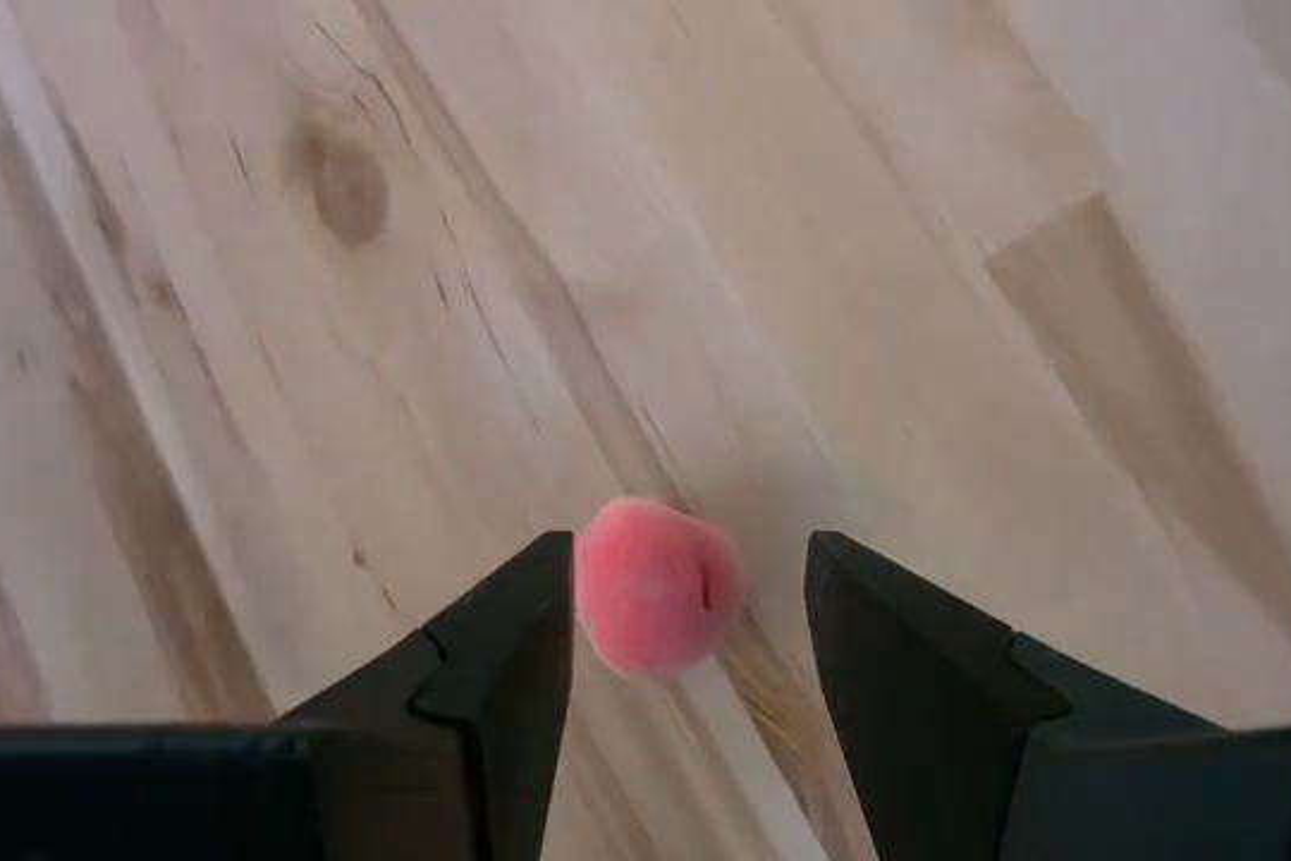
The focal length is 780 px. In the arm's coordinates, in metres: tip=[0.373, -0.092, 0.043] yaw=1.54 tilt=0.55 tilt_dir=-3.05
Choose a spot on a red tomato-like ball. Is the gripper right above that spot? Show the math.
Red tomato-like ball: at (658, 572)
Where the gripper would land: (703, 577)
Gap right in the picture ≈ -0.008 m
Gap up in the picture ≈ 0.001 m
Picture right, in the arm's axes = (cos(yaw), sin(yaw)) = (cos(1.54), sin(1.54)) = (0.031, 1.000)
Picture up, in the arm's axes = (-sin(yaw), cos(yaw)) = (-1.000, 0.031)
Move = gap right · picture right + gap up · picture up = -0.008 · (0.031, 1.000) + 0.001 · (-1.000, 0.031) = (-0.001, -0.008) m
Target = tip + move = (0.373, -0.092) + (-0.001, -0.008) = (0.372, -0.100) m
Distance to move = √((-0.001)² + (-0.008)²) = 0.008 m
Lined up (within 0.02 m)? 0.008 < 0.02, so yes
